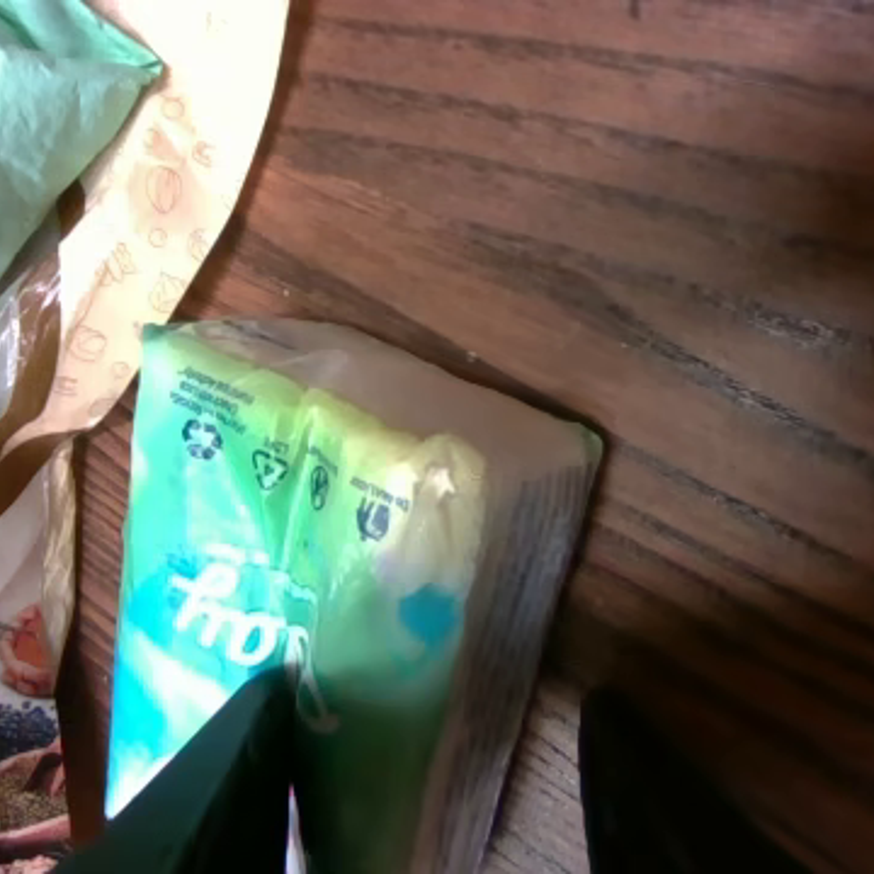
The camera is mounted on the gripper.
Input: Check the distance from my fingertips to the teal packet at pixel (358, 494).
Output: 3.5 cm
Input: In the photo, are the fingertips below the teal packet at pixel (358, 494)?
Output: yes
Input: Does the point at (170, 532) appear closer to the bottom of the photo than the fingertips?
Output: no
